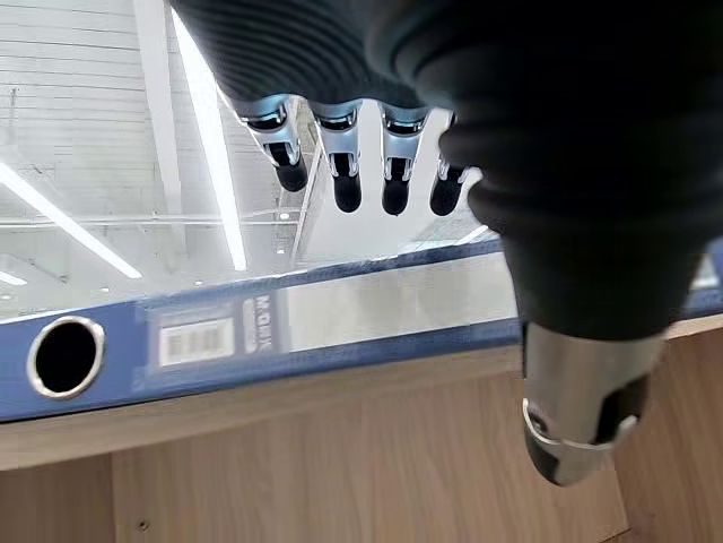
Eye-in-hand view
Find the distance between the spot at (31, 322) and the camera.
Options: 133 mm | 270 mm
133 mm
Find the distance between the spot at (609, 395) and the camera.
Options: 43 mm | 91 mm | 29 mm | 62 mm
62 mm
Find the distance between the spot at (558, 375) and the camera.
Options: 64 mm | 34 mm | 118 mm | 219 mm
64 mm
